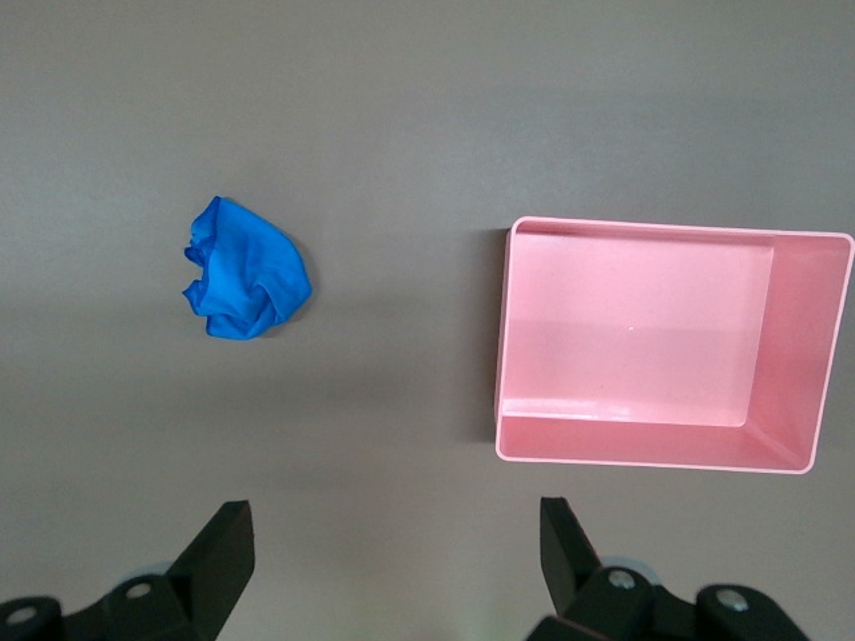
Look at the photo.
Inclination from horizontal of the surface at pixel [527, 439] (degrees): 86 degrees
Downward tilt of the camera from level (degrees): 79 degrees
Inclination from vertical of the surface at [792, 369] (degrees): 5 degrees
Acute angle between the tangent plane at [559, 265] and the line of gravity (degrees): 89 degrees
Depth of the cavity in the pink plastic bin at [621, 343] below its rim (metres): 0.089 m
